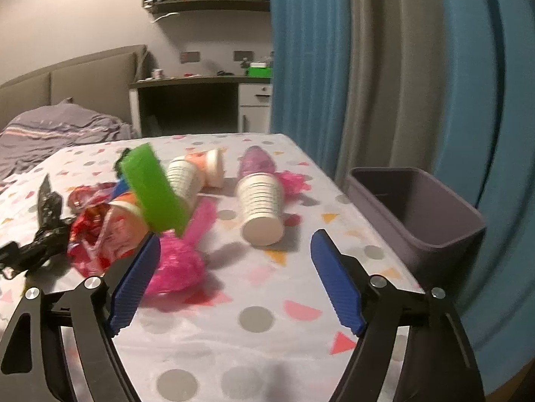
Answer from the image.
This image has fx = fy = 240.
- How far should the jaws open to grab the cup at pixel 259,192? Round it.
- About 5 cm.
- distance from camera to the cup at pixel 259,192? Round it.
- About 29 cm.
